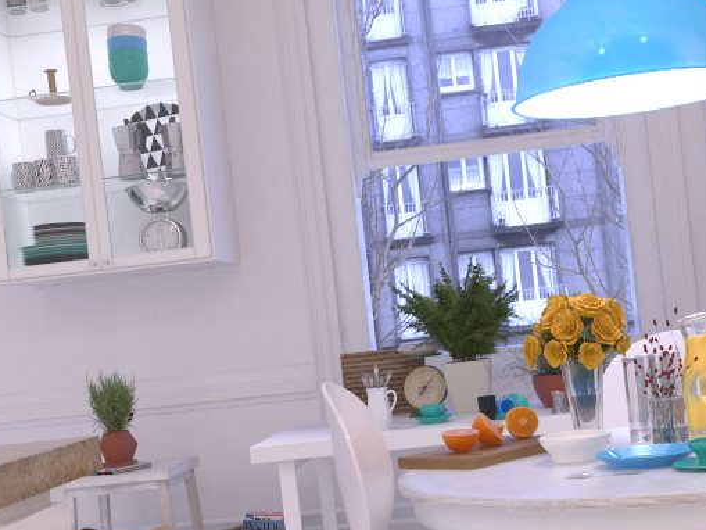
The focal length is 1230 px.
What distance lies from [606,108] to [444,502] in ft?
4.45

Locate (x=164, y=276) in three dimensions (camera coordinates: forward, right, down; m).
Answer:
(4.80, -0.73, 0.05)

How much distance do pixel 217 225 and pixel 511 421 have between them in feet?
6.42

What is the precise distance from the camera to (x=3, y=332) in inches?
192

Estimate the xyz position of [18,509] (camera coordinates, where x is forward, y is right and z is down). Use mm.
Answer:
(1386, -376, 276)

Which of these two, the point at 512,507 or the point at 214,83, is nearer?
the point at 512,507

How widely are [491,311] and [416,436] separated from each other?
2.01 feet

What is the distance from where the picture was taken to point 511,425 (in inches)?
109

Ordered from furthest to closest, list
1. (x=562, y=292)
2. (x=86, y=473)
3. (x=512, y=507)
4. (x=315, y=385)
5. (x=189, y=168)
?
(x=562, y=292), (x=315, y=385), (x=189, y=168), (x=512, y=507), (x=86, y=473)

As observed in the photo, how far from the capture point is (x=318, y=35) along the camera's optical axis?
15.7ft

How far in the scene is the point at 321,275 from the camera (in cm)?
471

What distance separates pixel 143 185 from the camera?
174 inches

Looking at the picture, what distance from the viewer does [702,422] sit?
261 centimetres

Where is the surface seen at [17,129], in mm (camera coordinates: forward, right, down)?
(4487, -1196, -479)

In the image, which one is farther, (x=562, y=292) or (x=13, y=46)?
(x=562, y=292)

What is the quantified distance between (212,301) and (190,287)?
10 centimetres

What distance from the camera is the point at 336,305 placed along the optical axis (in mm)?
4708

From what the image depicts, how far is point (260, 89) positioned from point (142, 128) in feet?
1.83

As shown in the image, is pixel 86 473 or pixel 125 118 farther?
pixel 125 118

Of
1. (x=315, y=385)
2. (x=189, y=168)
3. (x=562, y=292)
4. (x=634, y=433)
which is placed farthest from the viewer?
(x=562, y=292)

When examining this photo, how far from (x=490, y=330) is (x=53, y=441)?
263 centimetres

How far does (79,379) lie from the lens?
4.84 m

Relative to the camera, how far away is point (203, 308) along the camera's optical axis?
188 inches
